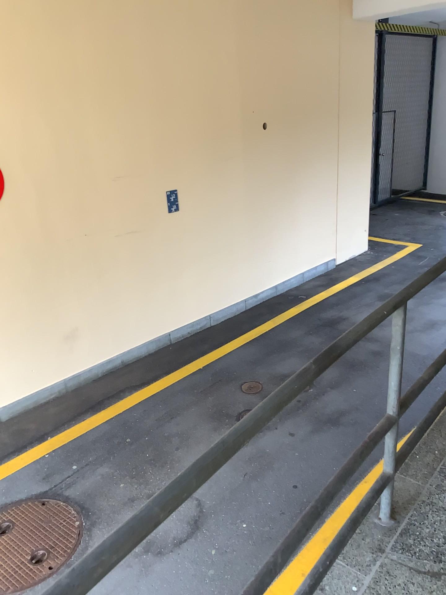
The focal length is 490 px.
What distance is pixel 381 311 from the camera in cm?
143

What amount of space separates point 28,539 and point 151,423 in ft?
4.36

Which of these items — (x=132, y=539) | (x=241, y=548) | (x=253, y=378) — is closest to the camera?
(x=132, y=539)

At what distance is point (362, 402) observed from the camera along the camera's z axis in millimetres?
4160

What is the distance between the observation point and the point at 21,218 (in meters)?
4.09

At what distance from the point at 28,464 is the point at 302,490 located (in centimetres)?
205

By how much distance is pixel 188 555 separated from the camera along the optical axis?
289 cm

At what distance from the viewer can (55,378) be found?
4668 millimetres

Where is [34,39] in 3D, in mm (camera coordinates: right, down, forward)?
(-1468, -1971, 3879)

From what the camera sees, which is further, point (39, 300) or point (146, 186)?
point (146, 186)

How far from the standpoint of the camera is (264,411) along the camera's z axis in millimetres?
1000

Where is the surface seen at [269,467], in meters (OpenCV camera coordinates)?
(0.34, 1.25, 3.52)

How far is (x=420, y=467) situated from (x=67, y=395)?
136 inches

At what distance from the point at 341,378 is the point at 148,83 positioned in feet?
10.9

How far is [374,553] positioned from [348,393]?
8.60 ft

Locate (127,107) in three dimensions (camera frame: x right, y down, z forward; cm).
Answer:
(-87, -170, 458)

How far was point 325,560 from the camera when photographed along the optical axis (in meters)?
1.73

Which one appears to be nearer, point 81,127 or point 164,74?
point 81,127

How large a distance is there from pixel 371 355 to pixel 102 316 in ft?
8.86

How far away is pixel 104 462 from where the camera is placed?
373cm

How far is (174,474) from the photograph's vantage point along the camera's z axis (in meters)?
3.49

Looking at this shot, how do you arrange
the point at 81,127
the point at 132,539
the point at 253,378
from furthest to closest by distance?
1. the point at 253,378
2. the point at 81,127
3. the point at 132,539

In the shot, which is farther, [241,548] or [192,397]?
[192,397]
